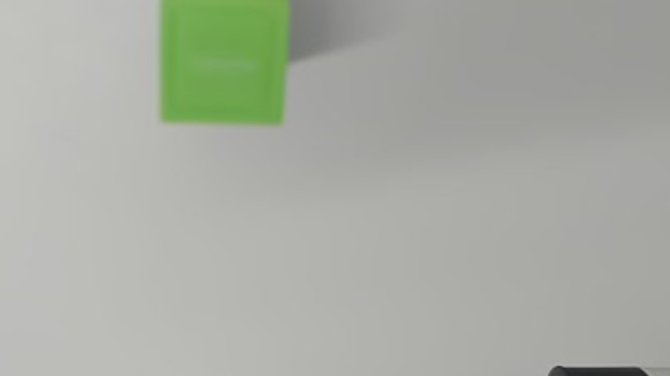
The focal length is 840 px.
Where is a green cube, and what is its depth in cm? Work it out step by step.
Location: (224, 25)
Opposite edges: (162, 48), (288, 48)
Span in the image = 288 - 162 = 126 px
Real span ~ 5.3 cm
Distance from the camera = focal length * real span / span in the image = 840 * 5.3 / 126 = 35.3 cm
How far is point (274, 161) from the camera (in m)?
0.481
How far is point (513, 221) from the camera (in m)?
0.489
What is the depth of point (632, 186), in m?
0.483
